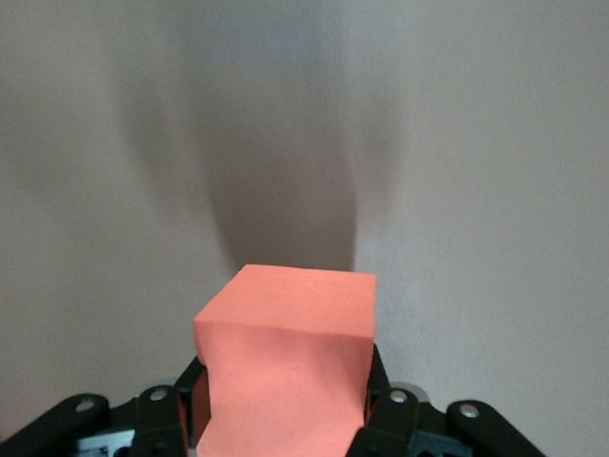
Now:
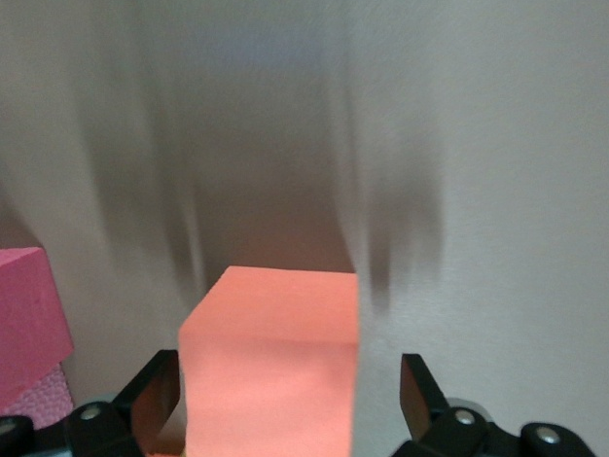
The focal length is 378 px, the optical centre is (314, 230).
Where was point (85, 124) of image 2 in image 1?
[47, 389]
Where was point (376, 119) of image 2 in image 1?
hidden
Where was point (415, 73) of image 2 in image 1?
hidden
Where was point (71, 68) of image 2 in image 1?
[36, 359]
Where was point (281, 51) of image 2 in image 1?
[170, 355]
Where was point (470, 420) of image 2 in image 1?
on the gripper
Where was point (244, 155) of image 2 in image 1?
hidden
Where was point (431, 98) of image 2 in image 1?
hidden
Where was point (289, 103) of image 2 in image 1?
hidden
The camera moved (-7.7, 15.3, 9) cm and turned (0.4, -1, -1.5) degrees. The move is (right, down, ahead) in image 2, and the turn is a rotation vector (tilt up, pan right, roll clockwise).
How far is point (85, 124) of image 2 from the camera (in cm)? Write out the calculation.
Match in image 1: (47, 389)
Lens distortion: small
Corrected for the turn = (47, 389) rotated by (-0.4, 1, 1.5) degrees = (52, 383)
Disparity in y = 383 - 124 = 259 px
Pixels from centre = 383 - 230 = 153 px
Depth = (focal length * move down - pixels from centre * move ahead) / disparity = (378 * 15.3 - 153 * 9) / 259 = (5783.4 - 1377) / 259 = 4406.4 / 259 = 17.0 cm
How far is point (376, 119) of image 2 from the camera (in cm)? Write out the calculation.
Match in image 1: hidden, so can't triangulate
Depth by eye: about 15.7 cm
